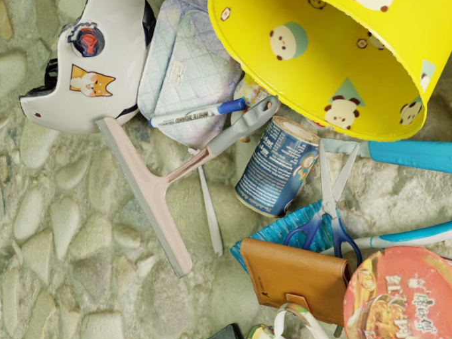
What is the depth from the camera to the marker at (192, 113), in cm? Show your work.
Edge pixels: (149, 124), (245, 103)
Actual size across the view ≈ 13.0 cm
Apparent size = √((245 − 149)² + (124 − 103)²) = 98 px
Focal length ≈ 610 px
Distance from the camera = focal length × actual size ÷ apparent size = 610 × 13.0 ÷ 98 = 80.9 cm
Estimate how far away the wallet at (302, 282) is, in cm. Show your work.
Edge pixels: (240, 252), (350, 278)
Actual size across the view ≈ 13.1 cm
Apparent size = √((350 − 240)² + (278 − 252)²) = 113 px
Distance from the camera = focal length × actual size ÷ apparent size = 610 × 13.1 ÷ 113 = 70.7 cm
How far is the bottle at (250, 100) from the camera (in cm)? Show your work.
Edge pixels: (261, 87), (239, 141)
Actual size across the view ≈ 7.8 cm
Apparent size = √((261 − 239)² + (141 − 87)²) = 58 px
Distance from the camera = focal length × actual size ÷ apparent size = 610 × 7.8 ÷ 58 = 82.0 cm
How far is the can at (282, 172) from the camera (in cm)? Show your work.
Edge pixels: (302, 125), (255, 211)
Actual size across the view ≈ 12.4 cm
Apparent size = √((302 − 255)² + (211 − 125)²) = 98 px
Distance from the camera = focal length × actual size ÷ apparent size = 610 × 12.4 ÷ 98 = 77.2 cm
